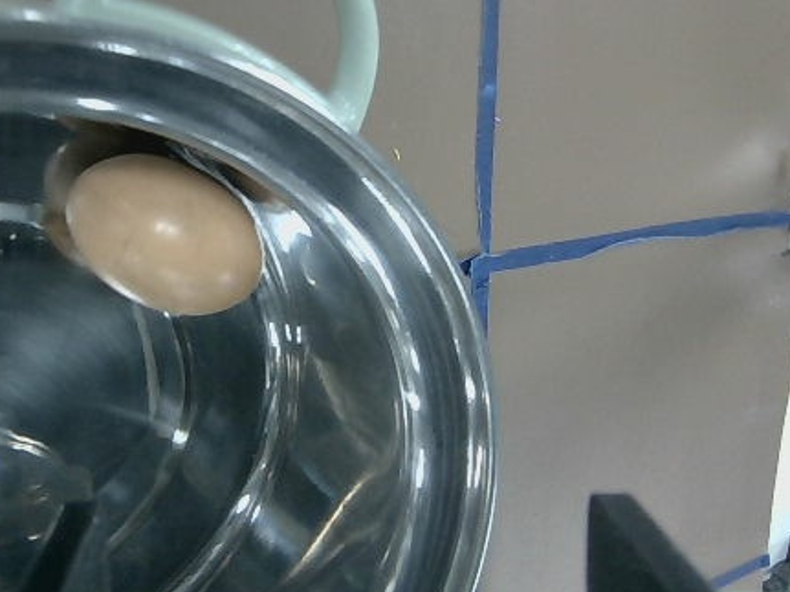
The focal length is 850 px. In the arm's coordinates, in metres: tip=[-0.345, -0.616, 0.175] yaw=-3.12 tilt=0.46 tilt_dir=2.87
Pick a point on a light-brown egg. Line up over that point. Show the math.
Light-brown egg: at (154, 228)
Where the gripper would land: (129, 303)
Error right in the image ≈ -0.001 m
Error up in the image ≈ 0.035 m
Image right, in the arm's axes = (cos(yaw), sin(yaw)) = (cos(-3.12), sin(-3.12)) = (-1.000, -0.022)
Image up, in the arm's axes = (-sin(yaw), cos(yaw)) = (0.022, -1.000)
Move = error right · image right + error up · image up = -0.001 · (-1.000, -0.022) + 0.035 · (0.022, -1.000) = (0.002, -0.035) m
Goal = tip + move = (-0.345, -0.616) + (0.002, -0.035) = (-0.343, -0.651) m
Distance to move = √(0.002² + (-0.035)²) = 0.035 m
Lined up to begin with (within 0.02 m)? 0.035 ≥ 0.02, so no
